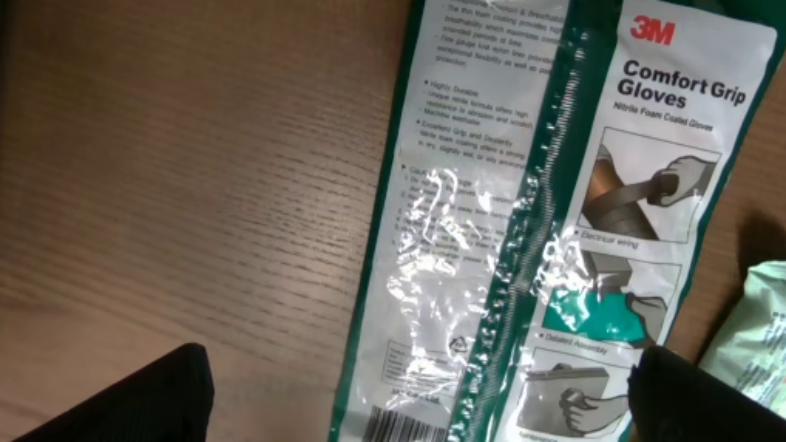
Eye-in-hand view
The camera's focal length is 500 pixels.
Prompt: What vertical offset, in the gripper frame, lies between the barcode at (402, 441) and the gripper's approach axis?
Options: 0.129 m down | 0.129 m up
Response: 0.129 m down

Prompt: Give the lateral move that would center the gripper on the package at (601, 27).
Options: 0.066 m left | 0.066 m right
Response: 0.066 m right

Prompt: Homework: in the wrist camera image, how far above or below the gripper axis is the package at (601, 27)?
Options: 0.048 m up | 0.048 m down
Response: 0.048 m up

Prompt: What lateral offset do the fingertips have to make up to be aligned with the barcode at (402, 441)? (in metres)
Response: 0.007 m left

